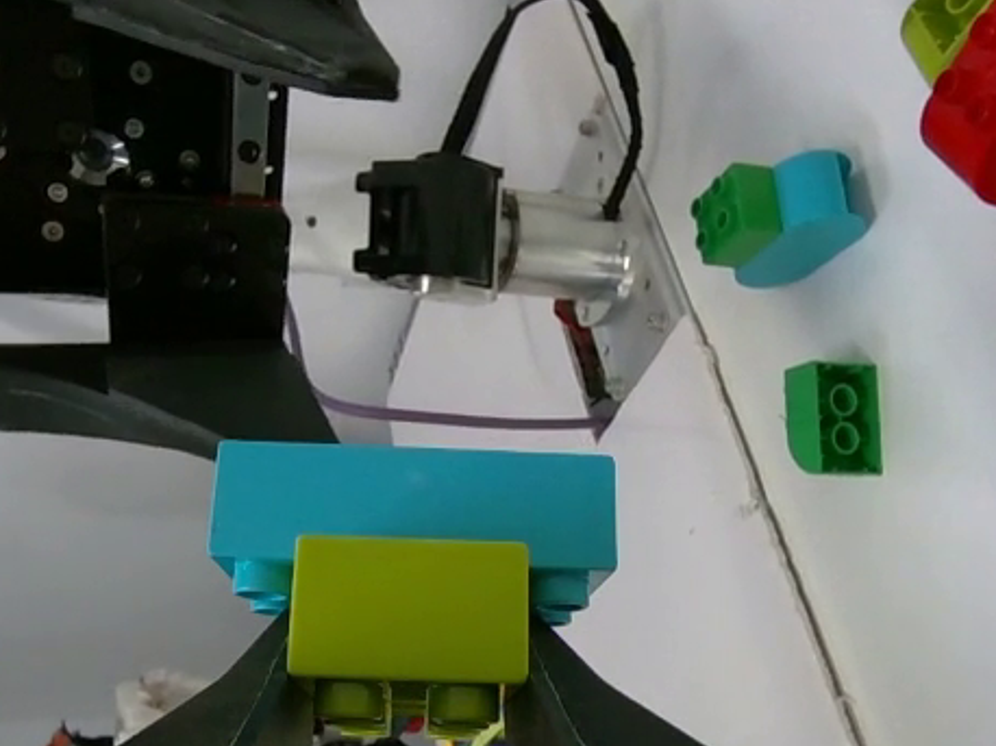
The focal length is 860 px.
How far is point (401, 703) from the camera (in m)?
0.126
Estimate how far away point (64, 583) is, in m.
1.406
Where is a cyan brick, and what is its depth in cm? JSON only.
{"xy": [412, 505], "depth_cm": 13.3}
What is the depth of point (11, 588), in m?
1.387
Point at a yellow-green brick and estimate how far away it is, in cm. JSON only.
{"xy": [407, 607], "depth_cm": 11.5}
